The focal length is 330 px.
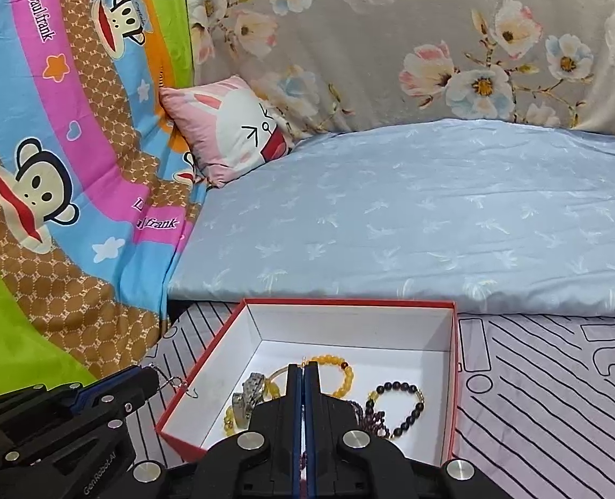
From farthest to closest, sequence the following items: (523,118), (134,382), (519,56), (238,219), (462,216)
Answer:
1. (523,118)
2. (519,56)
3. (238,219)
4. (462,216)
5. (134,382)

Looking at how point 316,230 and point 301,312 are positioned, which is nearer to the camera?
point 301,312

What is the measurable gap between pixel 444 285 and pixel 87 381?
0.495m

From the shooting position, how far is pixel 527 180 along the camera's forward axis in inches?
22.51

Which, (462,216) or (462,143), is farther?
(462,143)

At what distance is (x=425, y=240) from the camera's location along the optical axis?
444 millimetres

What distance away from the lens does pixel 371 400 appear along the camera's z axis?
0.277m

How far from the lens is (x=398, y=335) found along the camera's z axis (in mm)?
320

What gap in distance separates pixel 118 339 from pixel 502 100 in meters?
1.168

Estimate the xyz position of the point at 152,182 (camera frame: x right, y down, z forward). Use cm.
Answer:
(-34.7, -16.0, 68.7)

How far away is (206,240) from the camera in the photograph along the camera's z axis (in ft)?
1.971

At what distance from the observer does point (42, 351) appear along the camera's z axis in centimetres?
32.9

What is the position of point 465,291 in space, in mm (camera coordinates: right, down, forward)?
(174, 42, 337)

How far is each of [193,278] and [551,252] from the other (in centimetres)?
52.1

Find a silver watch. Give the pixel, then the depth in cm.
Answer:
(251,388), 30.5 cm

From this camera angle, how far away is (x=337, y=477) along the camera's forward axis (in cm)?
6.2

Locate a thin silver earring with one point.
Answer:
(179, 384)

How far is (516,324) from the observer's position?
12.28 inches

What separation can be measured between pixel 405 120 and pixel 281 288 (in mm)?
838
